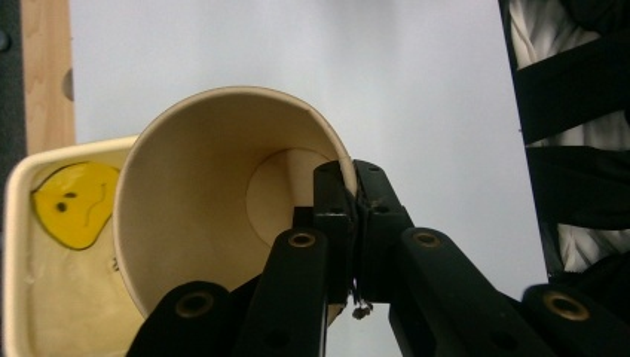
The camera is separated from the tan paper cup at column 201, row 201 by 0.147 metres.
Between the spot at pixel column 343, row 210 and the spot at pixel column 404, row 197, the one that comes first in depth is the spot at pixel column 343, row 210.
In terms of distance to the camera, between the spot at pixel column 505, row 228 and the spot at pixel column 222, row 158 the larger belongs to the spot at pixel column 505, row 228.
A string stretched from the tan paper cup at column 201, row 201 to the spot at pixel column 343, row 210 would measure 0.089 metres.
The spot at pixel column 615, row 197 sits 0.276 metres from the camera.
Comparing the spot at pixel column 219, row 277 and the spot at pixel column 410, row 149, the more distant object is the spot at pixel column 410, row 149.
